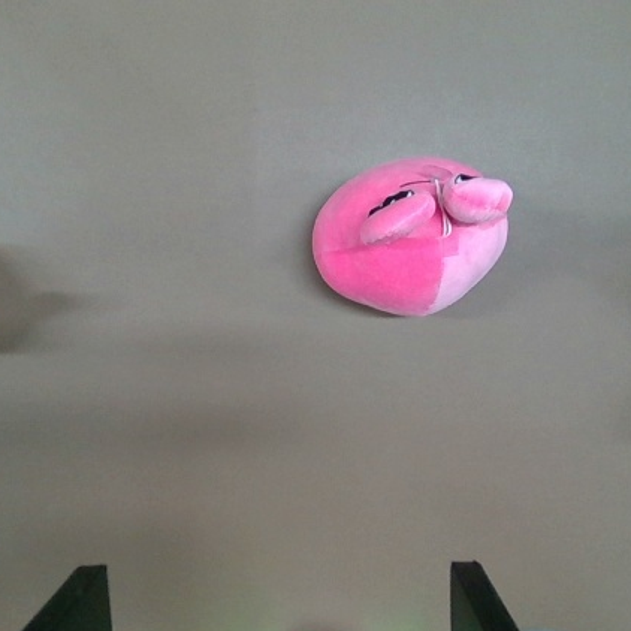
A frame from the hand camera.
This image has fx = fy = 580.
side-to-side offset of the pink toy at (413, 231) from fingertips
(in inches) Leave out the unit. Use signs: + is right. +3.6
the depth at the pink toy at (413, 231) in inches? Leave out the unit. 18.8
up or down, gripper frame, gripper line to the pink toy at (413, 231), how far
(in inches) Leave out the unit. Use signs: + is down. -5.1
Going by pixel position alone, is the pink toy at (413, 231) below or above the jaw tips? above
